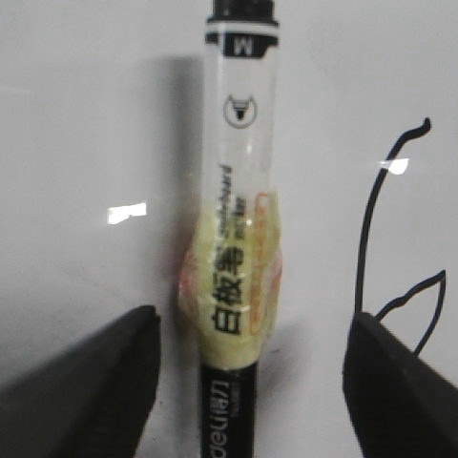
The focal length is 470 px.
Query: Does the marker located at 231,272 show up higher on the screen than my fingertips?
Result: yes
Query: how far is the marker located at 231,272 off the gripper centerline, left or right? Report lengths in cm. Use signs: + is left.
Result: +0.4
